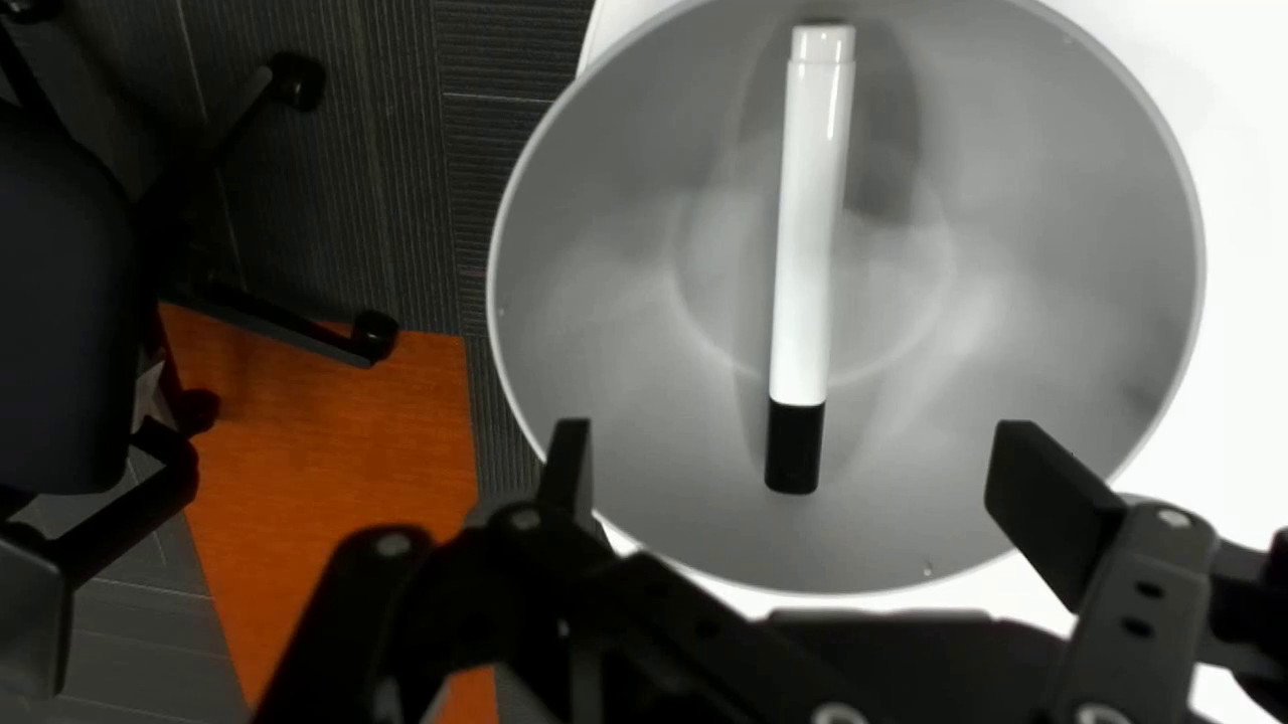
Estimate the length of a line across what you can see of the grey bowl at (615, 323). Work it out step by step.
Physical span ≈ 16.6 cm
Opposite edges: (488, 297), (1202, 297)
Span in pixels = 1202 - 488 = 714 px
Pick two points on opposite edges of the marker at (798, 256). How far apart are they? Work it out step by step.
Physical span ≈ 1.6 cm
Opposite edges: (776, 255), (830, 259)
Span in pixels = sqrt((830 - 776)^2 + (259 - 255)^2) = 54 px
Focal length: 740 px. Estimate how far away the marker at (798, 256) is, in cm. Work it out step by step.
Depth = focal length * physical span / span in pixels = 740 * 1.6 / 54 = 21.9 cm
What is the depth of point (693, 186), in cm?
22.0
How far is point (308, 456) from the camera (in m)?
1.251
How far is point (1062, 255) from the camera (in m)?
0.202
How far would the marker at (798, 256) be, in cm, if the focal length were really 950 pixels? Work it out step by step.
Depth = focal length * physical span / span in pixels = 950 * 1.6 / 54 = 28.1 cm
